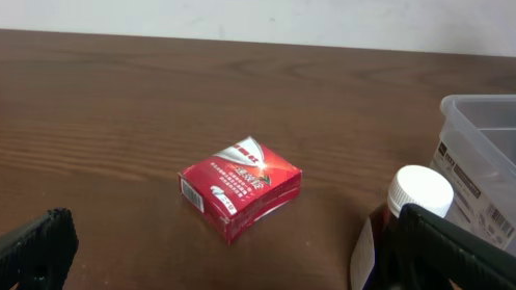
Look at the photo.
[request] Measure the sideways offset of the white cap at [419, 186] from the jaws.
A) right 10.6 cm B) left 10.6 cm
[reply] A
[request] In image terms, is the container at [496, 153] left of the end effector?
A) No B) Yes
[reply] A
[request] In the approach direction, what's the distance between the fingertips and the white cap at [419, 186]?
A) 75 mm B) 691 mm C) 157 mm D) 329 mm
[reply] A
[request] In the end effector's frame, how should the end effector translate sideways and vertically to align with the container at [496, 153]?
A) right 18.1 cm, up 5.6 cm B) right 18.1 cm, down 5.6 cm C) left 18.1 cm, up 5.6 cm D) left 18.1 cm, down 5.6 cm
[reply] B
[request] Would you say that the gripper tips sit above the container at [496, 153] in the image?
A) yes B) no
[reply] B
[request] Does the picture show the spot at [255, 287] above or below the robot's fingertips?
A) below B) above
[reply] A
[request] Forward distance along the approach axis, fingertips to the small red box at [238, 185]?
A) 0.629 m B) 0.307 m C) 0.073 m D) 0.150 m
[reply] D
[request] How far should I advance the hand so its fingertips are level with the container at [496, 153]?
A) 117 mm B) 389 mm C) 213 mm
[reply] A
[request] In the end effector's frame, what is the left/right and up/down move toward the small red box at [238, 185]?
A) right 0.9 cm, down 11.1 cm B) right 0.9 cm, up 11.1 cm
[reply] A
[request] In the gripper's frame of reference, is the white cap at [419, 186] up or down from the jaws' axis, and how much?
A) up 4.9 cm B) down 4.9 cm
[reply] B
